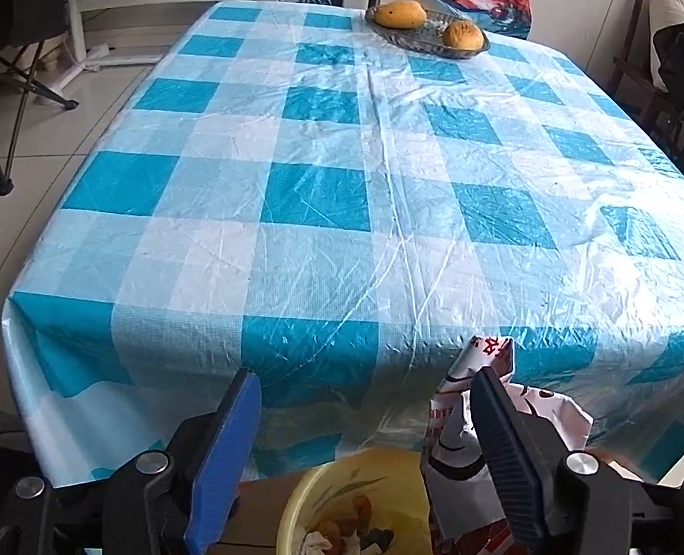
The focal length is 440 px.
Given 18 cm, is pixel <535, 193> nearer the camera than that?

No

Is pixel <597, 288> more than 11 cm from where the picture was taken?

Yes

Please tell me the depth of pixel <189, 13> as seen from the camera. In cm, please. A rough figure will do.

131 cm

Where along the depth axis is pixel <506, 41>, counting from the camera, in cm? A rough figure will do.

50 cm

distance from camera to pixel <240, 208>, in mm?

214 mm

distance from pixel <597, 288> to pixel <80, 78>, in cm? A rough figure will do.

160 cm

